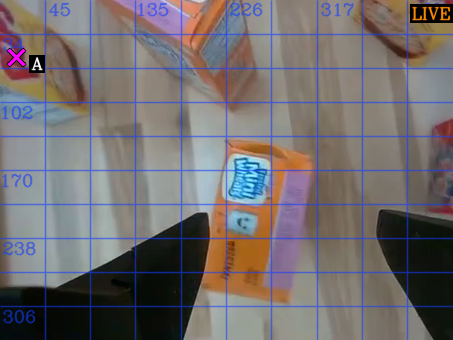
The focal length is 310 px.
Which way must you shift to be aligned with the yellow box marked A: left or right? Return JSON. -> {"result": "left"}
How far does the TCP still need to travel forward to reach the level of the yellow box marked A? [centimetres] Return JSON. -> {"result_cm": 12.1}
